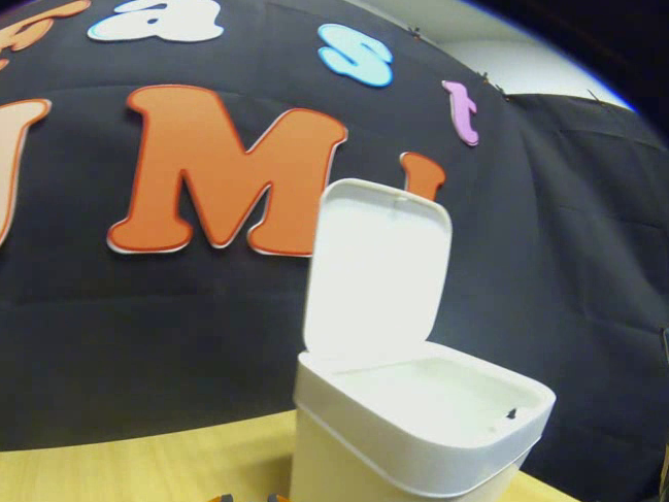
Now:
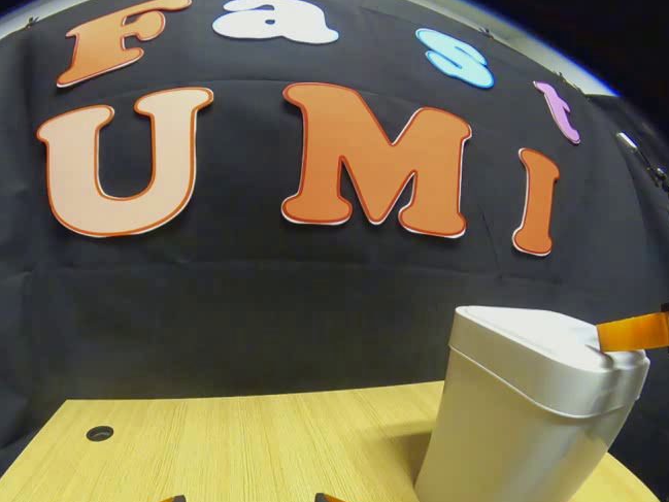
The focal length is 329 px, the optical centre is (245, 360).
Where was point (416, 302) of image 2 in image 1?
[274, 332]
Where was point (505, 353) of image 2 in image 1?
[360, 420]
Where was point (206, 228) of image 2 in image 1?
[28, 265]
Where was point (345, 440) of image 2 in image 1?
[205, 489]
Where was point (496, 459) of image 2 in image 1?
out of view
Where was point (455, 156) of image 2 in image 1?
[322, 163]
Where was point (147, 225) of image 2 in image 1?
out of view
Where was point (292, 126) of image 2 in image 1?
[131, 137]
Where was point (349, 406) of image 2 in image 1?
[205, 448]
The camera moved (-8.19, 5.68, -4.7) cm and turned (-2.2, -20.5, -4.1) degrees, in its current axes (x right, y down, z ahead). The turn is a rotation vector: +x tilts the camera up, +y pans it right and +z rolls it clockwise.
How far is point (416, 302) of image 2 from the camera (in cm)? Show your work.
In image 1: (274, 332)
Lens distortion: too large to triangulate
Depth ≈ 56.6 cm
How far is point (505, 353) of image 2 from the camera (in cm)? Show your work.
In image 1: (360, 420)
Lens distortion: too large to triangulate
Depth ≈ 23.0 cm
